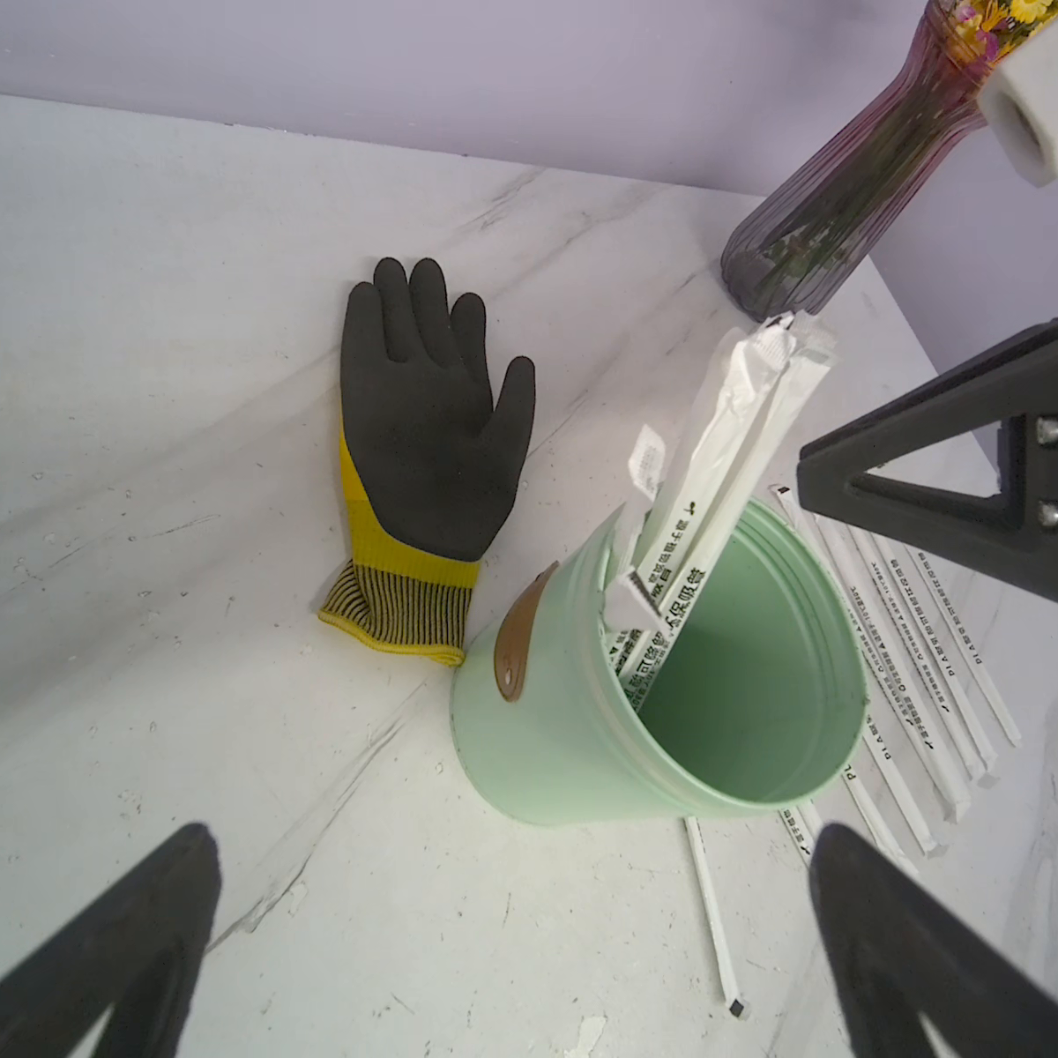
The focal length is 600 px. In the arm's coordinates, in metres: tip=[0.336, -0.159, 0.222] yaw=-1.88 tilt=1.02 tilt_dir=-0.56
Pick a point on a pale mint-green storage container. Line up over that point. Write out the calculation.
Pale mint-green storage container: pixel (743, 733)
Where the gripper would land: (349, 868)
Error right in the picture ≈ 0.133 m
Error up in the picture ≈ 0.044 m
Picture right, in the arm's axes = (cos(yaw), sin(yaw)) = (cos(-1.88), sin(-1.88)) = (-0.304, -0.953)
Picture up, in the arm's axes = (-sin(yaw), cos(yaw)) = (0.953, -0.304)
Move = error right · picture right + error up · picture up = 0.133 · (-0.304, -0.953) + 0.044 · (0.953, -0.304) = (0.001, -0.140) m
Target = tip + move = (0.336, -0.159) + (0.001, -0.140) = (0.337, -0.299) m
Length of the move = √(0.001² + (-0.140)²) = 0.140 m
Lined up already (within 0.02 m)? 0.140 ≥ 0.02, so no
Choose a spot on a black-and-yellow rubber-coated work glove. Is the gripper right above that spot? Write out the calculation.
Black-and-yellow rubber-coated work glove: pixel (432, 450)
Where the gripper would land: (349, 868)
Error right in the picture ≈ 0.017 m
Error up in the picture ≈ 0.196 m
Picture right, in the arm's axes = (cos(yaw), sin(yaw)) = (cos(-1.88), sin(-1.88)) = (-0.304, -0.953)
Picture up, in the arm's axes = (-sin(yaw), cos(yaw)) = (0.953, -0.304)
Move = error right · picture right + error up · picture up = 0.017 · (-0.304, -0.953) + 0.196 · (0.953, -0.304) = (0.182, -0.076) m
Target = tip + move = (0.336, -0.159) + (0.182, -0.076) = (0.518, -0.235) m
Length of the move = √(0.182² + (-0.076)²) = 0.197 m
Lined up (within 0.02 m)? 0.197 ≥ 0.02, so no
